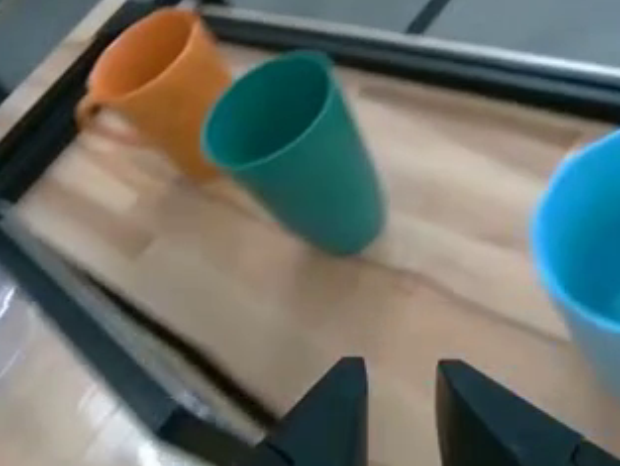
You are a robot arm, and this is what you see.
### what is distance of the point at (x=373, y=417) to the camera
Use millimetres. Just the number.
321

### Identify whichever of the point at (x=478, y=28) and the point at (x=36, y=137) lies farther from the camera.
point at (x=478, y=28)

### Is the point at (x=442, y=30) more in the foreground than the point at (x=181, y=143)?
no

